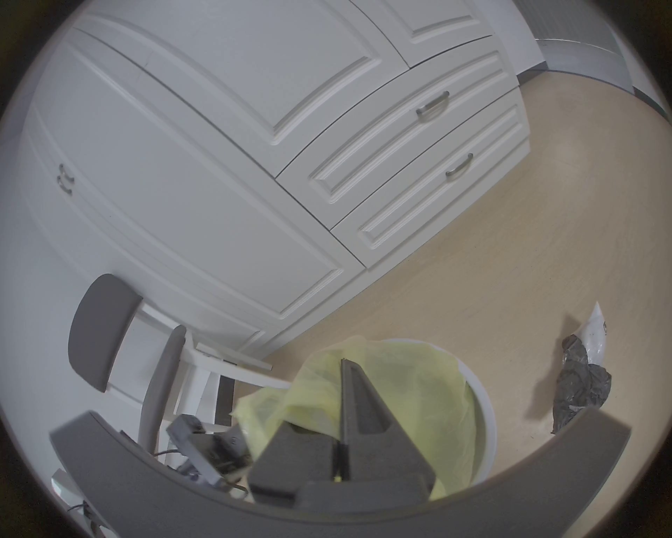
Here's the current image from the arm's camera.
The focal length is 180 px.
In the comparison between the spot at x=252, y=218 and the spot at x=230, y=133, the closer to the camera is the spot at x=230, y=133.
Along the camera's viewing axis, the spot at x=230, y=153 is 30.5 centimetres out.
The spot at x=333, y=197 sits 41.0 centimetres from the camera.
